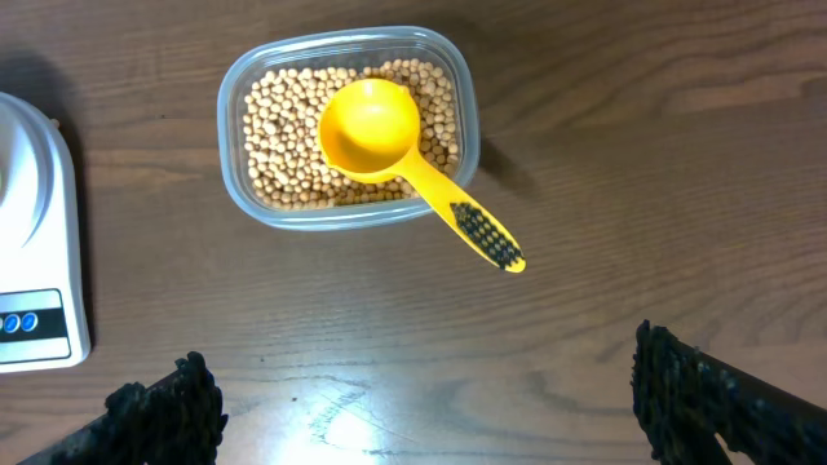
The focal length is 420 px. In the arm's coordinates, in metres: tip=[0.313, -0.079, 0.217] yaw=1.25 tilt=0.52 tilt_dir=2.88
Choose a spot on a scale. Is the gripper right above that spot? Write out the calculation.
Scale: at (44, 330)
Where the gripper would land: (420, 301)
Gap right in the picture ≈ -0.285 m
Gap up in the picture ≈ -0.024 m
Picture right, in the arm's axes = (cos(yaw), sin(yaw)) = (cos(1.25), sin(1.25)) = (0.315, 0.949)
Picture up, in the arm's axes = (-sin(yaw), cos(yaw)) = (-0.949, 0.315)
Move = gap right · picture right + gap up · picture up = -0.285 · (0.315, 0.949) + (-0.024) · (-0.949, 0.315) = (-0.067, -0.278) m
Goal = tip + move = (0.313, -0.079) + (-0.067, -0.278) = (0.246, -0.357) m
Distance to move = √((-0.067)² + (-0.278)²) = 0.286 m
Lined up (within 0.02 m)? 0.286 ≥ 0.02, so no
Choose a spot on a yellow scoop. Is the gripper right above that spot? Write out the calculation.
Yellow scoop: at (368, 124)
Where the gripper would land: (420, 301)
Gap right in the picture ≈ -0.032 m
Gap up in the picture ≈ 0.117 m
Picture right, in the arm's axes = (cos(yaw), sin(yaw)) = (cos(1.25), sin(1.25)) = (0.315, 0.949)
Picture up, in the arm's axes = (-sin(yaw), cos(yaw)) = (-0.949, 0.315)
Move = gap right · picture right + gap up · picture up = -0.032 · (0.315, 0.949) + 0.117 · (-0.949, 0.315) = (-0.121, 0.006) m
Goal = tip + move = (0.313, -0.079) + (-0.121, 0.006) = (0.192, -0.073) m
Distance to move = √((-0.121)² + 0.006²) = 0.121 m
Lined up (within 0.02 m)? 0.121 ≥ 0.02, so no
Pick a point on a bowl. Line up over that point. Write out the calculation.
Bowl: at (357, 49)
Where the gripper would land: (420, 301)
Gap right in the picture ≈ -0.040 m
Gap up in the picture ≈ 0.164 m
Picture right, in the arm's axes = (cos(yaw), sin(yaw)) = (cos(1.25), sin(1.25)) = (0.315, 0.949)
Picture up, in the arm's axes = (-sin(yaw), cos(yaw)) = (-0.949, 0.315)
Move = gap right · picture right + gap up · picture up = -0.040 · (0.315, 0.949) + 0.164 · (-0.949, 0.315) = (-0.168, 0.014) m
Goal = tip + move = (0.313, -0.079) + (-0.168, 0.014) = (0.145, -0.065) m
Distance to move = √((-0.168)² + 0.014²) = 0.169 m
Lined up already (within 0.02 m)? 0.169 ≥ 0.02, so no
